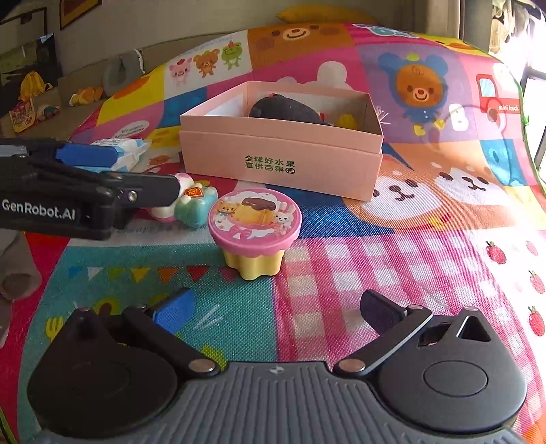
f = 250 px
The point at (x=223, y=297) from the colourful cartoon mat at (x=408, y=239), distance? Round it. Say it as you would aloud.
Answer: Fifteen centimetres.
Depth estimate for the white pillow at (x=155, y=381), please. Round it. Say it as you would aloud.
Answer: No white pillow visible.
Give the pixel coordinates of the pink-lidded pudding cup toy.
Answer: (x=254, y=225)
I need to know which is nearer the camera, the point at (x=385, y=354) or the point at (x=224, y=287).
Answer: The point at (x=385, y=354).
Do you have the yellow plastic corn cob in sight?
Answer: Nope.
